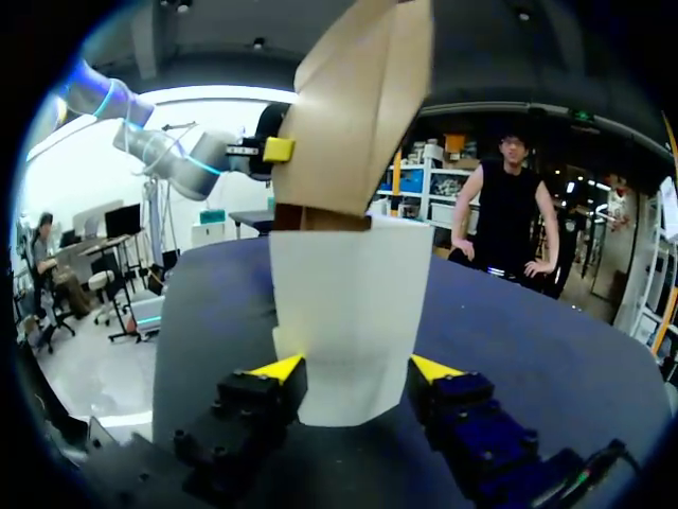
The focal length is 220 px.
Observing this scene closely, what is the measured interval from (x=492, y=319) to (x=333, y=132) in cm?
32.9

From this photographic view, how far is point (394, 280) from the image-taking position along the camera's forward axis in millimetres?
106

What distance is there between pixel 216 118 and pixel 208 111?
0.18 meters

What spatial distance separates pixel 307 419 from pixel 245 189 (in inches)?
122.83

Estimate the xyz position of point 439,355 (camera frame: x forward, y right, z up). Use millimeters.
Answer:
(217, 92, -90)

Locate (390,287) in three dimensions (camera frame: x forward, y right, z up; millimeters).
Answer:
(107, 18, -8)

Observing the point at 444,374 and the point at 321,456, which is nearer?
the point at 444,374

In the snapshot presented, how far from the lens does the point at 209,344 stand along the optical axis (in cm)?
20.0

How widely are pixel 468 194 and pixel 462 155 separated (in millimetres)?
1596

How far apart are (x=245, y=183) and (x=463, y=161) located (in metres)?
2.81

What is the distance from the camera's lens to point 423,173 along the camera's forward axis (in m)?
2.73

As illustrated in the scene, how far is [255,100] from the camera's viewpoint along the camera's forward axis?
89.22 inches

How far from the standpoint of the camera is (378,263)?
101 mm

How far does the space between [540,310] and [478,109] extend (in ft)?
11.15

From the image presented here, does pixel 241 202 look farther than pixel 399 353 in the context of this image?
Yes

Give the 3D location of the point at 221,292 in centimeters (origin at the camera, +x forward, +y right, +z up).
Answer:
(32.3, -22.1, -3.3)

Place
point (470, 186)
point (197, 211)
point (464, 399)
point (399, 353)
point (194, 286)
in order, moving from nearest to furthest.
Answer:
1. point (464, 399)
2. point (399, 353)
3. point (194, 286)
4. point (470, 186)
5. point (197, 211)

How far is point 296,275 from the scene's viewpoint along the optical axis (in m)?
0.10

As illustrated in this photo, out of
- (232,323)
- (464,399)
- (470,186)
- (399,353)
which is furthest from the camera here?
(470,186)

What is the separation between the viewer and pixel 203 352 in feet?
0.61

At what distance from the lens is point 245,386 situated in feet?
0.23

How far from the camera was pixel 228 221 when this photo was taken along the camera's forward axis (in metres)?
2.47
